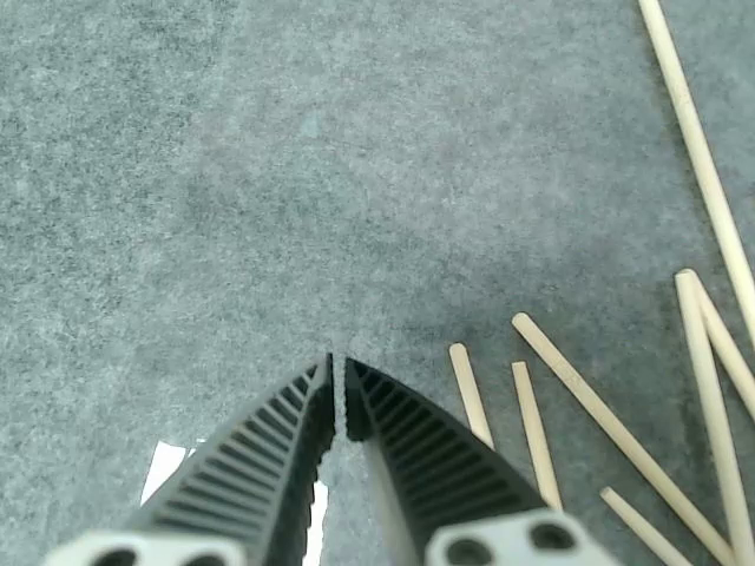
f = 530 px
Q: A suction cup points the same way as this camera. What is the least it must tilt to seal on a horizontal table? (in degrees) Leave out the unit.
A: 8
